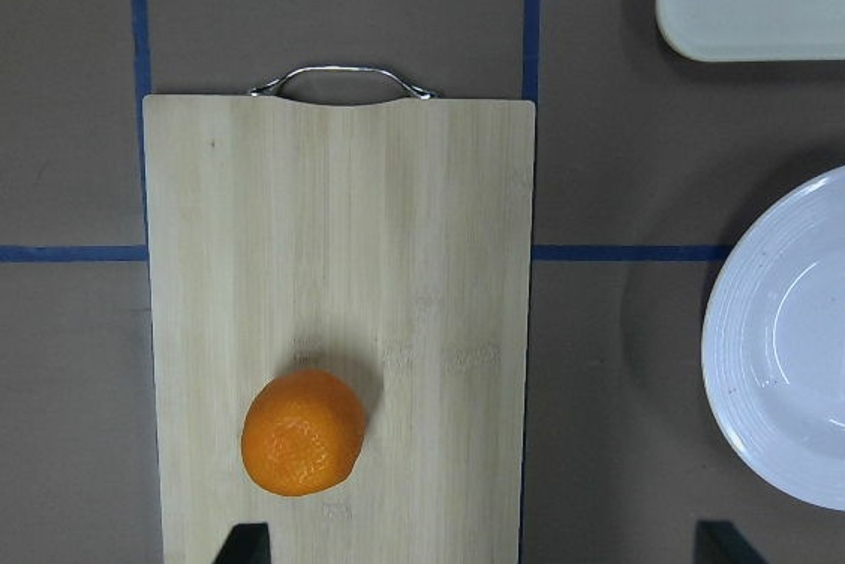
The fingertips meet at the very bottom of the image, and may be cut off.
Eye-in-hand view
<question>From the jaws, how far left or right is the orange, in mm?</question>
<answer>left 79</answer>
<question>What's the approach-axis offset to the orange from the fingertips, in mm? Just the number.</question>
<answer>228</answer>
